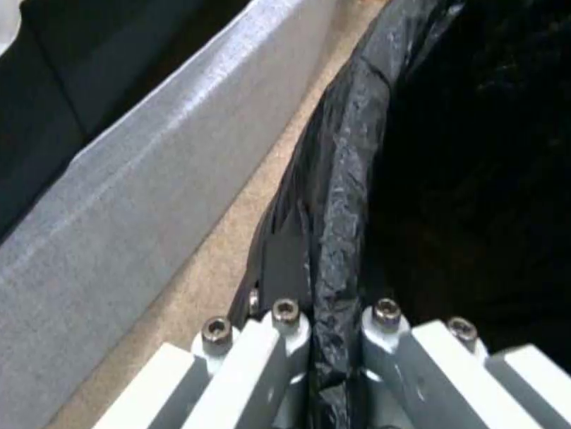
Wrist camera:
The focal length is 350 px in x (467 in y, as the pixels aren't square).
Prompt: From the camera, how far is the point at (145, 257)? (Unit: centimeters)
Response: 40.4 cm

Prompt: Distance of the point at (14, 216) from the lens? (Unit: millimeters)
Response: 286 mm

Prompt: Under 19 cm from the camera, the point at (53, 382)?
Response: No

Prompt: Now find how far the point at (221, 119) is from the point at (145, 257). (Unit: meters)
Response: 0.154 m

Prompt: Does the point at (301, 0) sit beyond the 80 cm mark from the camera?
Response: No

